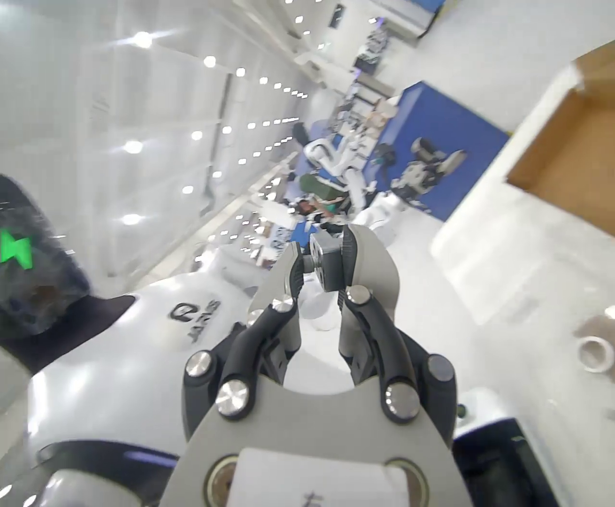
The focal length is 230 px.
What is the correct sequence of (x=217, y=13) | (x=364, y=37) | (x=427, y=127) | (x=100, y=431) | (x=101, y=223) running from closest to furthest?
(x=100, y=431)
(x=427, y=127)
(x=101, y=223)
(x=217, y=13)
(x=364, y=37)

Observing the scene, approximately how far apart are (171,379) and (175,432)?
0.164ft

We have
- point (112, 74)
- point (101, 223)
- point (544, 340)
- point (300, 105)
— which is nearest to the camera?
point (544, 340)

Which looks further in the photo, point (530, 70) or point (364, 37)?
point (364, 37)

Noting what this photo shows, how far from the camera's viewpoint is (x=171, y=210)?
4.269 metres

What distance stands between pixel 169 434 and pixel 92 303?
21.5cm

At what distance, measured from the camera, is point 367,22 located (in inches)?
203.01

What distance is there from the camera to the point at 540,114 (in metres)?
0.557

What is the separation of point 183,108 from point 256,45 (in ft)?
7.411

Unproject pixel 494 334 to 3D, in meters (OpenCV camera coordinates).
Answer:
(0.299, 0.162, 0.387)

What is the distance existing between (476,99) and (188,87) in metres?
4.078

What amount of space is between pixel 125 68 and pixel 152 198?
189.4 cm

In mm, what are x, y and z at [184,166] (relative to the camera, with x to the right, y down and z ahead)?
(-2520, -1390, 4178)

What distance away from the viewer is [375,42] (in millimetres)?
5169

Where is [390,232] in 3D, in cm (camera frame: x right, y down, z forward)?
(18.2, -2.1, 58.0)

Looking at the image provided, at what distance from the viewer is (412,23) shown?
15.497 feet

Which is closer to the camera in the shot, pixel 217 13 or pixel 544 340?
pixel 544 340

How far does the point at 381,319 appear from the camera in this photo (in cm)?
7.8

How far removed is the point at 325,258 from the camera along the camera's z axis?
11.9cm

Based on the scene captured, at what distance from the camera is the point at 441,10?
14.719ft

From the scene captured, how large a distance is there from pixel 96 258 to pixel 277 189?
13.606 feet

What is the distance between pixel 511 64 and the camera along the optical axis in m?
1.841

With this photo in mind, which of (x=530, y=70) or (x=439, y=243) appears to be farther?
(x=530, y=70)
